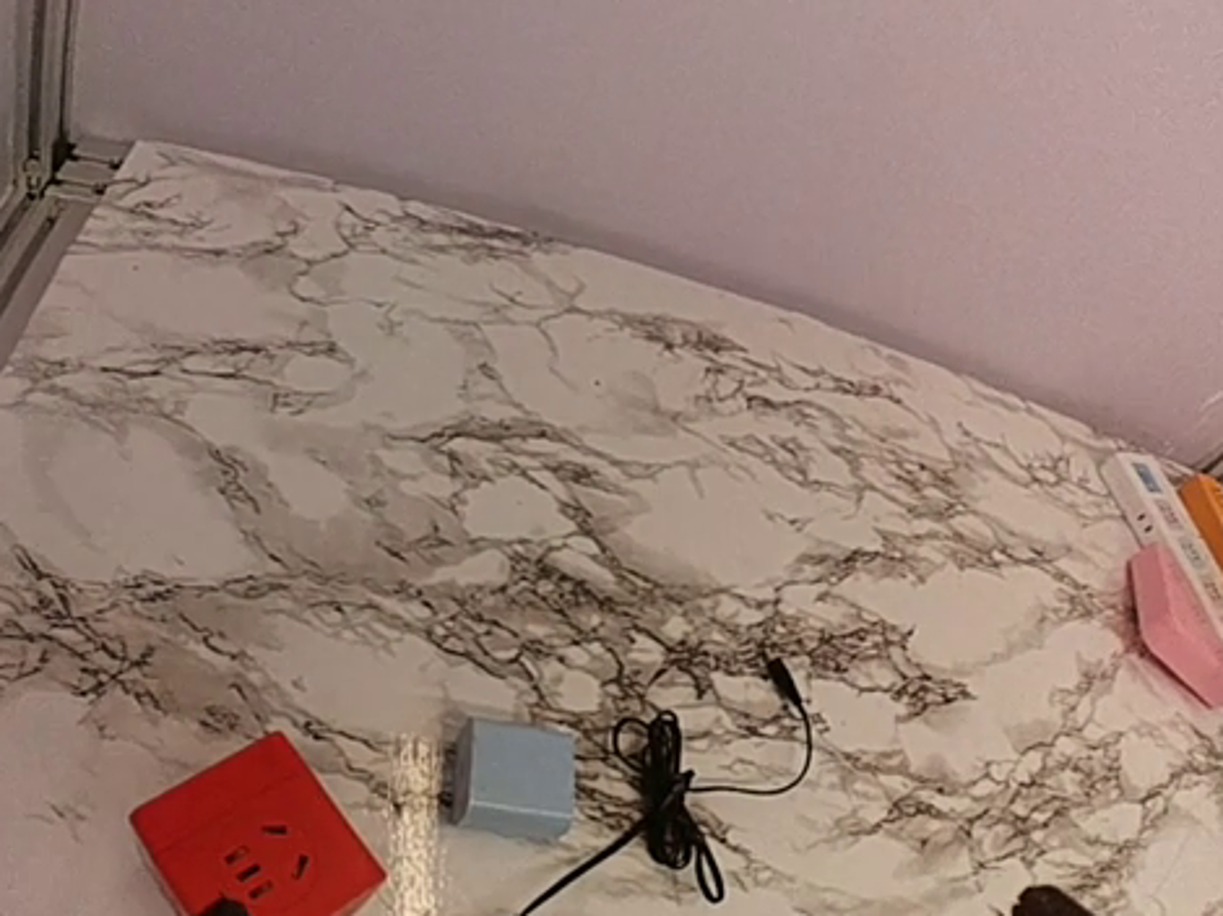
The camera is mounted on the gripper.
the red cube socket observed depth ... 9.3 inches
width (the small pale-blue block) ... 1.8 inches
